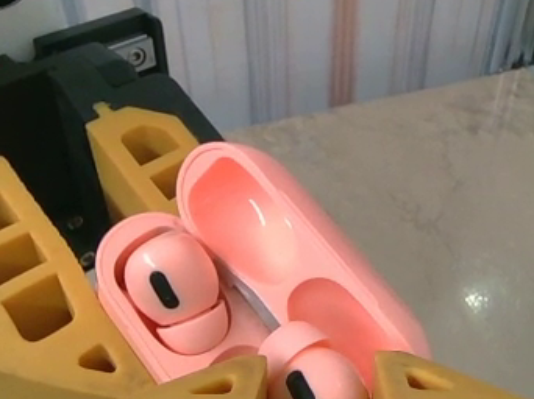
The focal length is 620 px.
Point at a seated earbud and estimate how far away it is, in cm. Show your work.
Location: (170, 276)
Edge pixels: (150, 241), (210, 348)
Size in pixels = sqrt((210 - 150)^2 + (348 - 241)^2) = 123 px
True size: about 2.1 cm
Distance = focal length * true size / size in pixels = 620 * 2.1 / 123 = 10.6 cm
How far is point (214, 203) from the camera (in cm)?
11.5
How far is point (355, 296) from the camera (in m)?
0.101
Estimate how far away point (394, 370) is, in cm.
8.4
